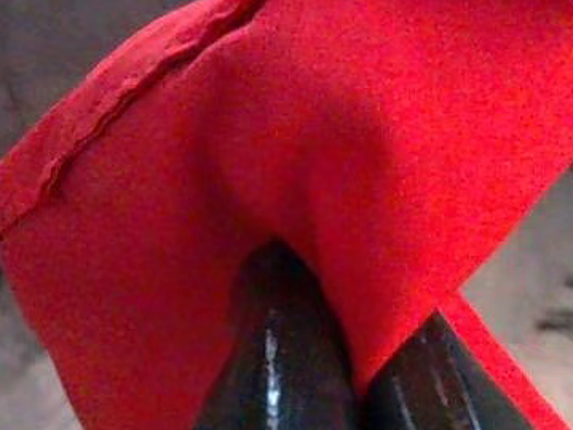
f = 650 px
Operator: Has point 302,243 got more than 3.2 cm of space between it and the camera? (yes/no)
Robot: Yes
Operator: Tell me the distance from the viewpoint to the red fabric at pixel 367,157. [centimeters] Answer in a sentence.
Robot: I'd say 6.5 cm.
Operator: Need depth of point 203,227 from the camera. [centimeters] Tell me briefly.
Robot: Roughly 9.5 cm.
